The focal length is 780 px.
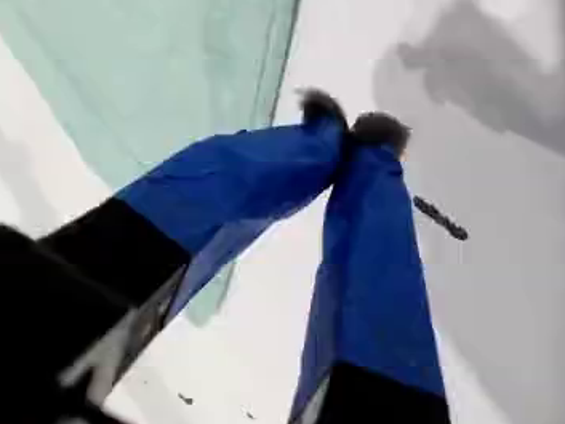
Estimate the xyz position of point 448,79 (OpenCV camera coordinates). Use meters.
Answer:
(0.033, -0.026, 0.153)

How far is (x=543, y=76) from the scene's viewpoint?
13.6cm

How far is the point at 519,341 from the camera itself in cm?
15.7

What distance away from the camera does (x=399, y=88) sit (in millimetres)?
166

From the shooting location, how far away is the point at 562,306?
0.480 feet

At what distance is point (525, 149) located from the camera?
0.468 ft

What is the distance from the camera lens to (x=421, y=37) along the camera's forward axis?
15.6cm

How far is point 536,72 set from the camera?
13.7cm

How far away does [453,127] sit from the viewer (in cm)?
15.6

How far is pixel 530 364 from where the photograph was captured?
15.7 centimetres
